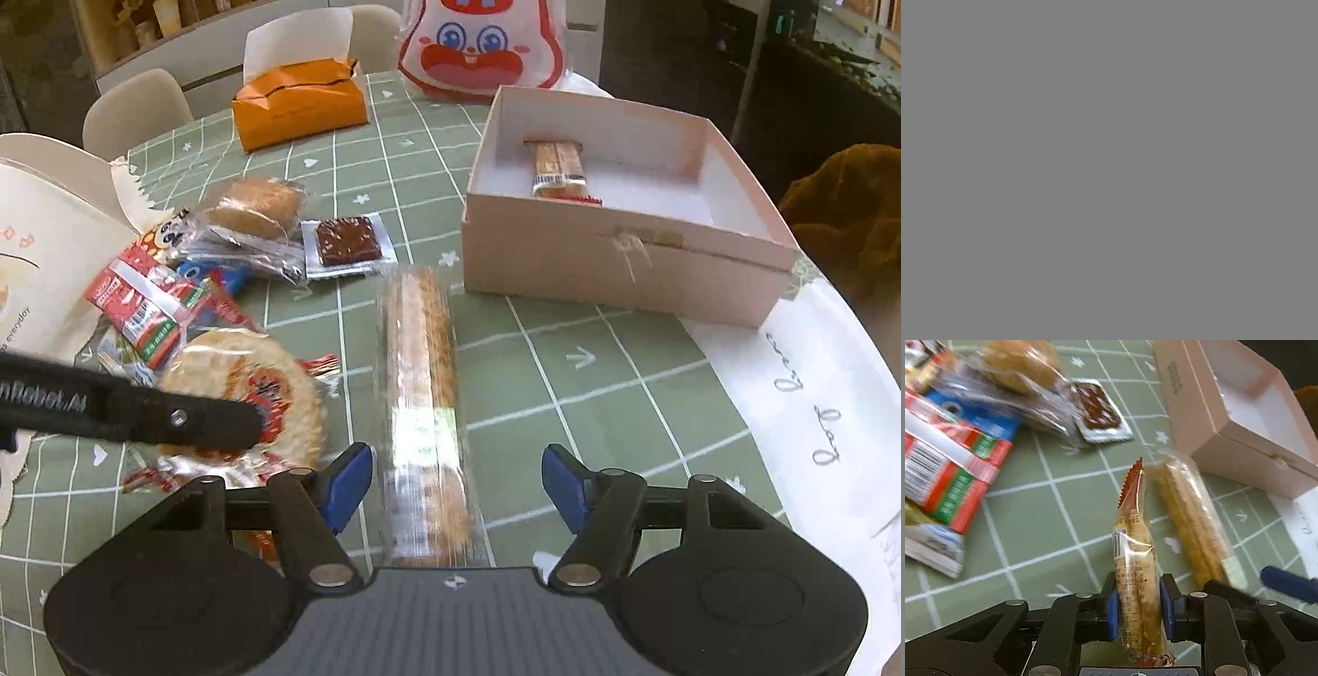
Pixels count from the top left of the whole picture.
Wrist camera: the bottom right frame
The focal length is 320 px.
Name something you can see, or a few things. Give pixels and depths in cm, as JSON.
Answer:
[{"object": "round rice-cracker packet", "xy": [1134, 560], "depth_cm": 13.1}]

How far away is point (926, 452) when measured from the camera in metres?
0.15

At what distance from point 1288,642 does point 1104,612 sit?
5.8 cm

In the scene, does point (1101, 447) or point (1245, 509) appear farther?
point (1245, 509)

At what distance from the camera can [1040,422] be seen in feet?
0.68

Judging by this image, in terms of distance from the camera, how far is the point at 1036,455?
0.717 ft

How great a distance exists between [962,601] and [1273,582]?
220 mm

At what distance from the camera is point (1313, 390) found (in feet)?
2.12

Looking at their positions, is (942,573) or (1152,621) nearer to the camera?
(1152,621)

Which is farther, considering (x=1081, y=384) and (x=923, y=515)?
(x=1081, y=384)

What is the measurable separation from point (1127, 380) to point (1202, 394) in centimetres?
8.4

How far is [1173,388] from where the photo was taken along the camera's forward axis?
0.31 metres

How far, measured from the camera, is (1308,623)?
0.07m

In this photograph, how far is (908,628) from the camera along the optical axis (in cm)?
13.1

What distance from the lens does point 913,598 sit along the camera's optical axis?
140mm

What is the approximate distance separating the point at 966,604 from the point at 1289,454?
0.30 m

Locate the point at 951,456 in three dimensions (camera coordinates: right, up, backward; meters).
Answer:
(-0.091, 0.028, -0.160)

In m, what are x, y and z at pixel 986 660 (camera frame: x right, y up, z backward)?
(-0.030, -0.035, -0.063)
